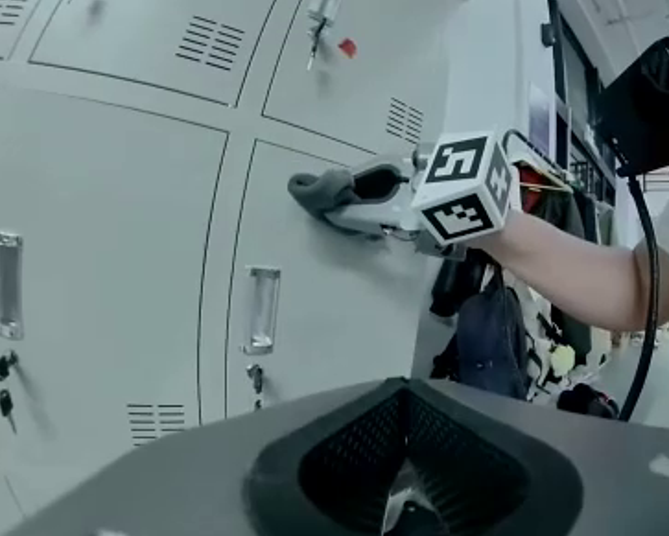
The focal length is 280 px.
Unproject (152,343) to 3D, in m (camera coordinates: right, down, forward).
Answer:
(-0.209, 0.086, 0.303)

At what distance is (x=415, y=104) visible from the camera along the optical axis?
399 millimetres

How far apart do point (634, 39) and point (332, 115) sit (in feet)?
18.467

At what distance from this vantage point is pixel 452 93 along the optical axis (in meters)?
0.976

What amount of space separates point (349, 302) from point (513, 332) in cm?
56.9

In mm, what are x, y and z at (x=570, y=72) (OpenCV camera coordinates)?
(2948, -2601, 2276)

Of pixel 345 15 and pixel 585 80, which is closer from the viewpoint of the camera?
pixel 345 15

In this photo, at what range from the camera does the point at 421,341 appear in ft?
3.354

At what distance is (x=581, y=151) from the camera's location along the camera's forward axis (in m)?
2.257

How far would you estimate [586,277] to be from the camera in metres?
0.236

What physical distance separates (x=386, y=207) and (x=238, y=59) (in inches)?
10.16

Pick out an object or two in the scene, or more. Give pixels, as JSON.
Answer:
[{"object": "lockers", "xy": [111, 275]}]

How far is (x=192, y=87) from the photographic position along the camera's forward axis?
0.280 m

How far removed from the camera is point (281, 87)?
31.9cm

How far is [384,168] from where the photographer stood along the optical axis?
308 mm

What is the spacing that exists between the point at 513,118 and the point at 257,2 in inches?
57.99

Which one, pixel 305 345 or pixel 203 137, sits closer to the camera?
pixel 203 137

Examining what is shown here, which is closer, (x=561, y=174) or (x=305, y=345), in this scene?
(x=305, y=345)
